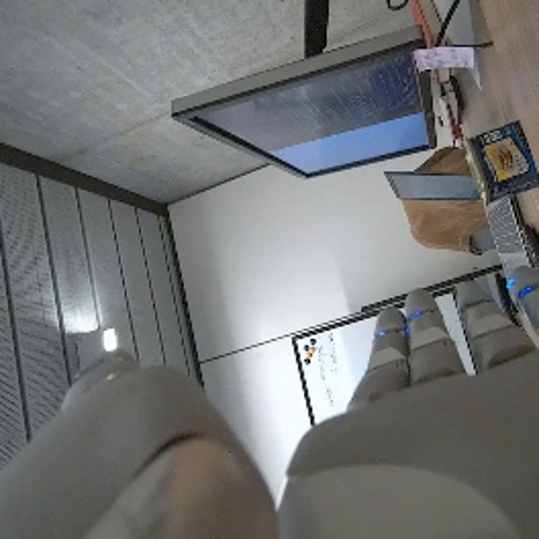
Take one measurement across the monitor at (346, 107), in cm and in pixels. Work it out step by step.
Real span ≈ 36.1 cm
Edge pixels: (224, 141), (427, 86)
Span in pixels = √((427 - 224)² + (141 - 86)²) = 210 px
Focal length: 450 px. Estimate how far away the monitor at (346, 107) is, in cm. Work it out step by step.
Depth = focal length · real span / span in pixels = 450 · 36.1 / 210 = 77.4 cm
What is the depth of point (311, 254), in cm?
239.3
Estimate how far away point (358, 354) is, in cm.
205.9
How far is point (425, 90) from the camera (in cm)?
76.0
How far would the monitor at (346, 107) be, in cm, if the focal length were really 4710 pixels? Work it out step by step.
Depth = focal length · real span / span in pixels = 4710 · 36.1 / 210 = 809.7 cm
